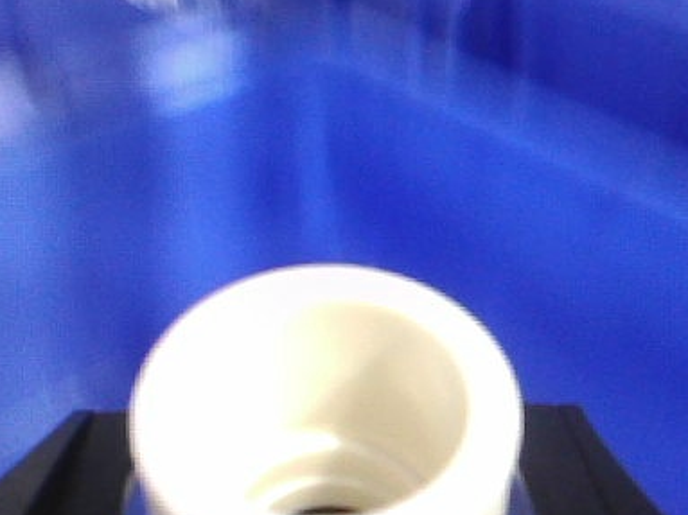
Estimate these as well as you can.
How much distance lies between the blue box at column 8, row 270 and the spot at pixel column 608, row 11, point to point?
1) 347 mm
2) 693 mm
1

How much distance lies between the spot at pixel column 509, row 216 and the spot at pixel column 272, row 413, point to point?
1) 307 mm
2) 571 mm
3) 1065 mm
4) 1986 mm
1

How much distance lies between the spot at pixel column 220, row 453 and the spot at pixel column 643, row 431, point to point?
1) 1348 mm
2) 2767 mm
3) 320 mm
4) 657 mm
3

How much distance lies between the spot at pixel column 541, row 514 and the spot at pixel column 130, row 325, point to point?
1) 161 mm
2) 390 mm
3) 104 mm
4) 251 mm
2

